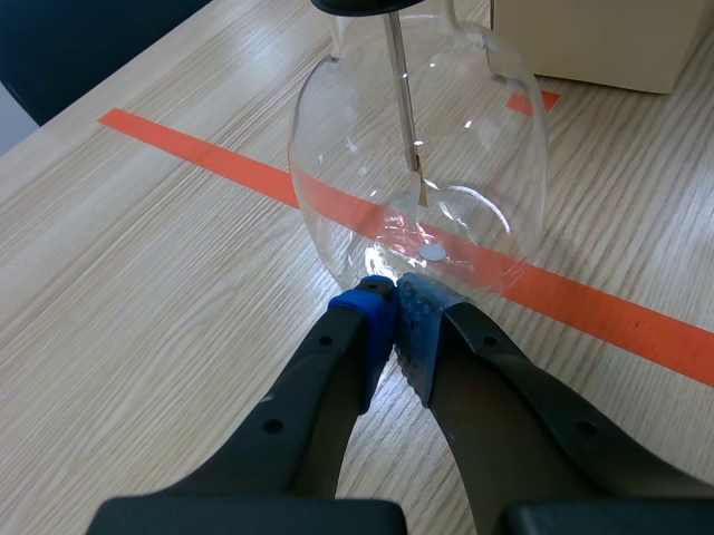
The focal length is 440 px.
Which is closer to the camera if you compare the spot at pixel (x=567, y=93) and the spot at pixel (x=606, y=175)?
the spot at pixel (x=606, y=175)
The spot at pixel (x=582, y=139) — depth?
around 0.220 m
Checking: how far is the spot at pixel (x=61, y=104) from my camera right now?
around 0.424 m
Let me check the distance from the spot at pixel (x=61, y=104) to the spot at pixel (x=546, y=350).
around 0.486 m
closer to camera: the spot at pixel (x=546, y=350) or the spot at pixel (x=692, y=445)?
the spot at pixel (x=692, y=445)
